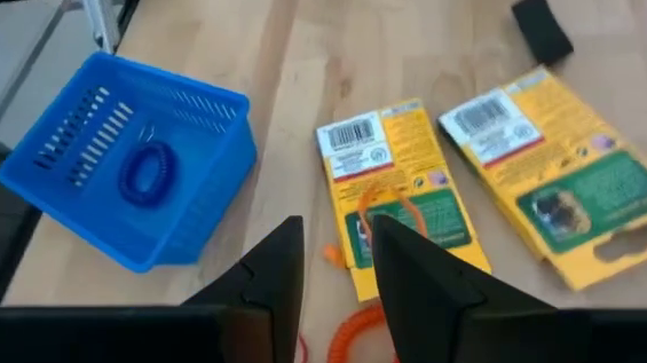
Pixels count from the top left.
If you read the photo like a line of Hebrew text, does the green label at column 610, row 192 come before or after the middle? before
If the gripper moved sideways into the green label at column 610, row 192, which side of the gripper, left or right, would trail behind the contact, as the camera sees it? left
